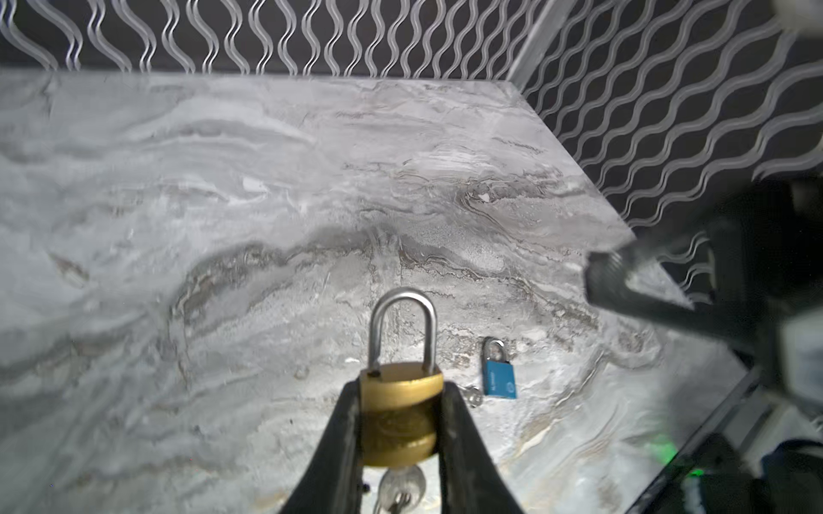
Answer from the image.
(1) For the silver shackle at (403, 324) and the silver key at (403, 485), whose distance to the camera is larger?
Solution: the silver shackle
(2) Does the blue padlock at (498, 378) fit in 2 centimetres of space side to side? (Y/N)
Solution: N
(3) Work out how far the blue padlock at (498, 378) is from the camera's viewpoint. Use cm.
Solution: roughly 32.8 centimetres
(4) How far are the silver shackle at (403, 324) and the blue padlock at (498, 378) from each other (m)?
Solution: roughly 0.122 metres
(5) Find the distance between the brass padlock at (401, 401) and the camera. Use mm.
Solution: roughly 80 millimetres
